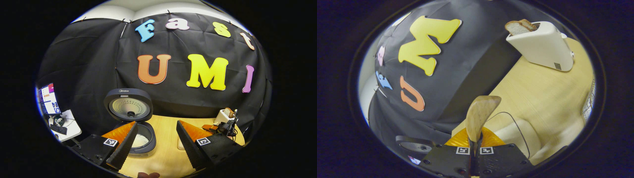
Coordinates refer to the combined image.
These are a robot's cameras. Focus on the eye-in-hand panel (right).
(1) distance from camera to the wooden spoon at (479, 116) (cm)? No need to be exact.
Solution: 9
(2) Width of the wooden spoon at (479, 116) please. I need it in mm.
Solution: 26
